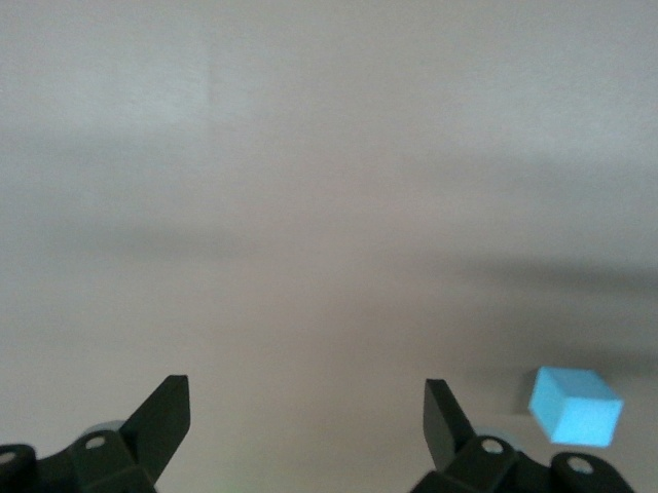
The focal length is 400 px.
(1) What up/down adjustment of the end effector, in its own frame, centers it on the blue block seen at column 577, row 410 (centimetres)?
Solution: down 13.2
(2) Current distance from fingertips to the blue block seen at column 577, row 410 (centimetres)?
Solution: 39.4
